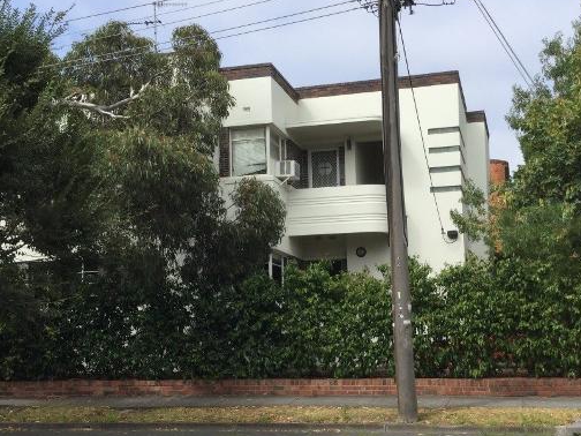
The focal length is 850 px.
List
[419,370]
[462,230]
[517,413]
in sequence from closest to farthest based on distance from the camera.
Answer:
[517,413]
[419,370]
[462,230]

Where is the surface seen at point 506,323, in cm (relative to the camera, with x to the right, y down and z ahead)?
(363, 177, 1418)

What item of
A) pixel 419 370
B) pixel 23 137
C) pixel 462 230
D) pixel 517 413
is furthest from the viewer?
pixel 462 230

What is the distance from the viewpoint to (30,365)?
16045mm

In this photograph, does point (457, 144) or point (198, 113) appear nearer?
point (198, 113)

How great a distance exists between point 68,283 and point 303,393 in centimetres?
557

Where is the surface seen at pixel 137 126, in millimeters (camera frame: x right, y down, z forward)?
(-2646, -1590, 14693)

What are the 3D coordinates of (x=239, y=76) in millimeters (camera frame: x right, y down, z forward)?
(-1220, -3362, 20088)

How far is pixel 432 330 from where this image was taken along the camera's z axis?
571 inches

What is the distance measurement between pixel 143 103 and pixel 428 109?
820 cm

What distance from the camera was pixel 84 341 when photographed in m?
15.9

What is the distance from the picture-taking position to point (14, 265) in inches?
376

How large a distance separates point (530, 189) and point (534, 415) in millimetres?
4910

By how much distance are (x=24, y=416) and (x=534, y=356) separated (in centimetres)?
843

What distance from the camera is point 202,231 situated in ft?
50.9

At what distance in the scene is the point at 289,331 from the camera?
15.0m

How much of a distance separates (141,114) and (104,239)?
2.85 meters

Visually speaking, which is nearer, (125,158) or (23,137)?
(23,137)

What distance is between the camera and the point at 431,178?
20.7 m

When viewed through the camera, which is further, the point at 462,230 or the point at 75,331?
the point at 462,230

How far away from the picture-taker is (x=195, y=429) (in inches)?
491

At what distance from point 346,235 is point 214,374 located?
23.3 feet

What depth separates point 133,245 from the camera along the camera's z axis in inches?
597
